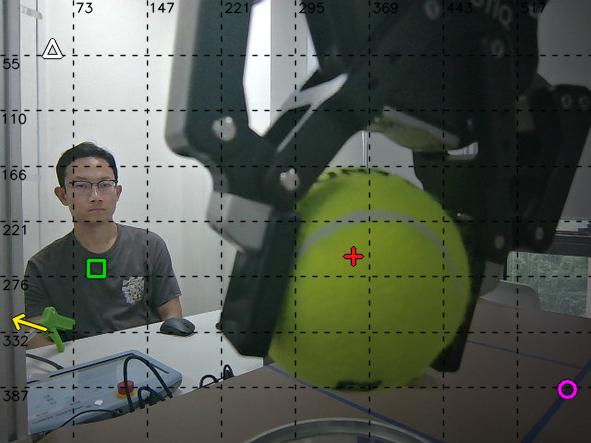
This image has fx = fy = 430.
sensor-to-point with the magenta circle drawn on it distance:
671 millimetres
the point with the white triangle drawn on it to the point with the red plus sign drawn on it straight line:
2459 millimetres
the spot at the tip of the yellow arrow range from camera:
472 millimetres
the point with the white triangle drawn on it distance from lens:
2075 millimetres
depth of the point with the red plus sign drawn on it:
106 millimetres
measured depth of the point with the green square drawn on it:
1393 millimetres
